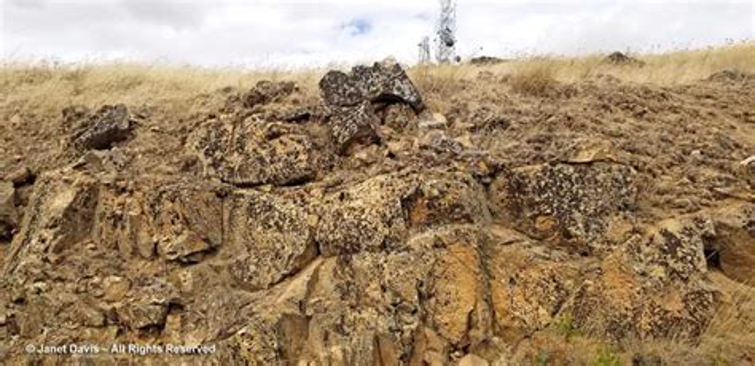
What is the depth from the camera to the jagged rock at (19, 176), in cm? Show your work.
Opposite edges: (5, 180), (29, 167)
Actual size parallel to the image plane ≈ 31.7 cm
Size in pixels = √((29 − 5)² + (180 − 167)²) = 27 px
Focal length ≈ 780 px
Depth = focal length × actual size ÷ size in pixels = 780 × 31.7 ÷ 27 = 915.8 cm
